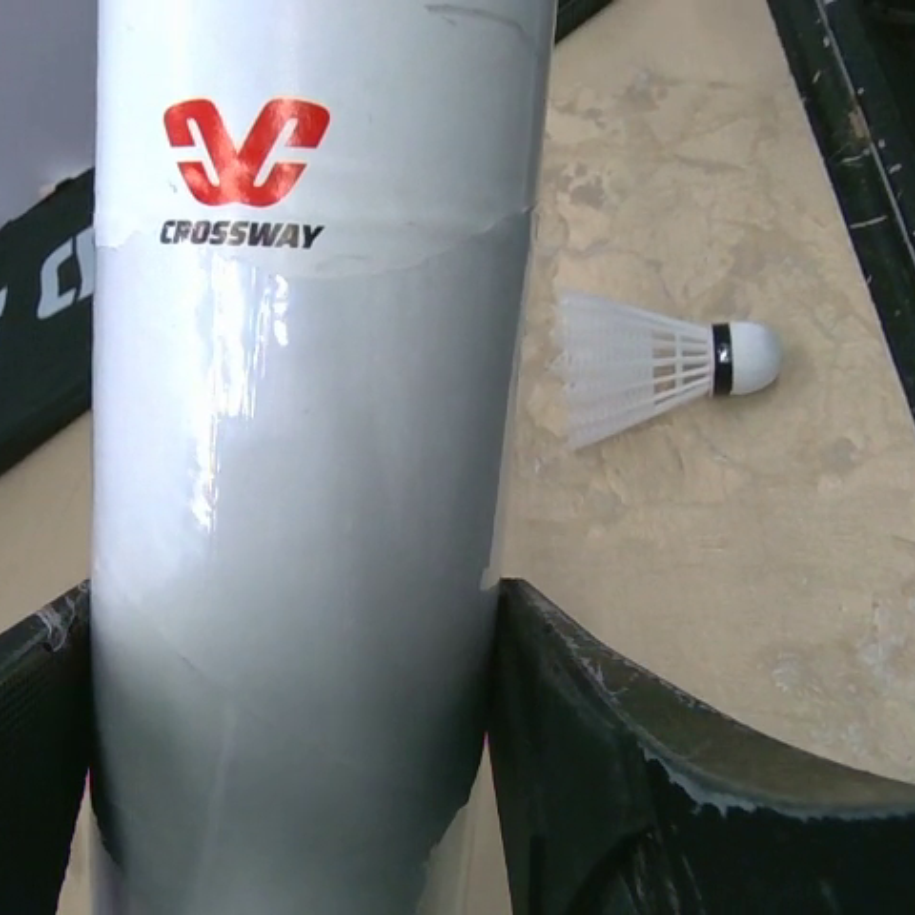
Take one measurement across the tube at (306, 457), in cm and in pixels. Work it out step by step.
Actual size ≈ 5.4 cm
Endpoints: (95, 455), (501, 459)
Apparent size = √((501 - 95)² + (459 - 455)²) = 406 px
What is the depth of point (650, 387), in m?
0.312
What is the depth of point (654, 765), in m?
0.079
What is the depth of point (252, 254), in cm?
9.2
